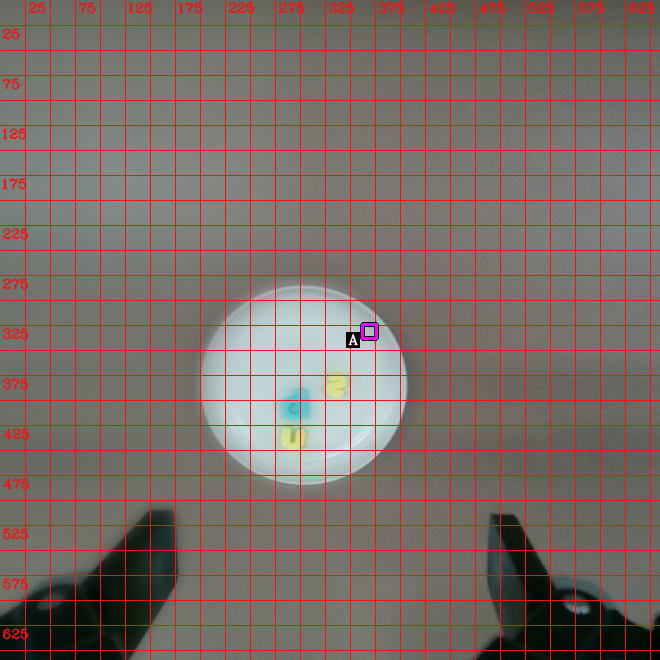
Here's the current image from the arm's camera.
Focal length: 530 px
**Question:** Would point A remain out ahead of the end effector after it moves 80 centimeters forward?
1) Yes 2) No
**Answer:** 2

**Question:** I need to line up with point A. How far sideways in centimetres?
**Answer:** Right: 1.1 centimeters

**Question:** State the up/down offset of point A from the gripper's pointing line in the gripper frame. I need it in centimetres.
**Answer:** Up: 1.8 centimeters

